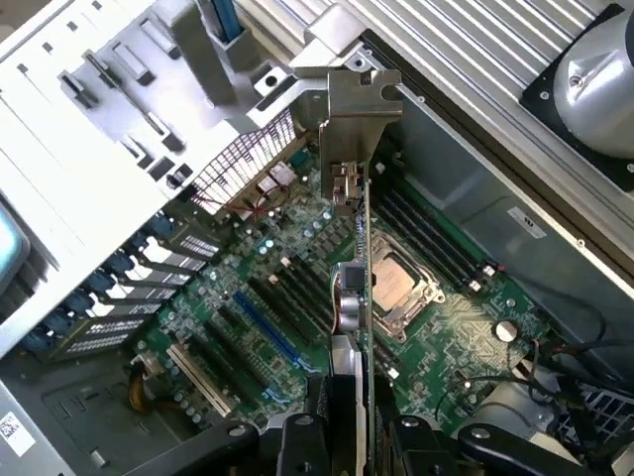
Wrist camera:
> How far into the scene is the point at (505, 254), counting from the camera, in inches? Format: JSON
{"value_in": 14.0}
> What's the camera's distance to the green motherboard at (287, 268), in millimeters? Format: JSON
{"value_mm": 394}
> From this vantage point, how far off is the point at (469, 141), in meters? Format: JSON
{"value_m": 0.258}
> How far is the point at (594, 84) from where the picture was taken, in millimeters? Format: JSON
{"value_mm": 382}
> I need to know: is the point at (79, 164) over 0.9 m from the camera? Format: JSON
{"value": false}
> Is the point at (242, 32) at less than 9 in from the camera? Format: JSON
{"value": false}
